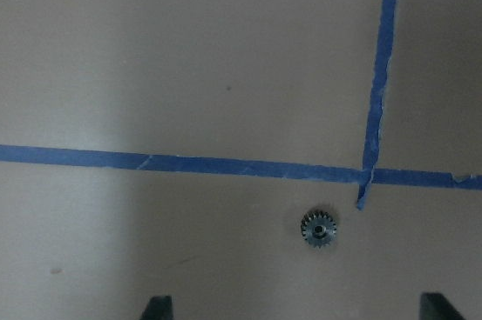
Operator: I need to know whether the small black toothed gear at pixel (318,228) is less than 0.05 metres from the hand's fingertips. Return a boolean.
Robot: false
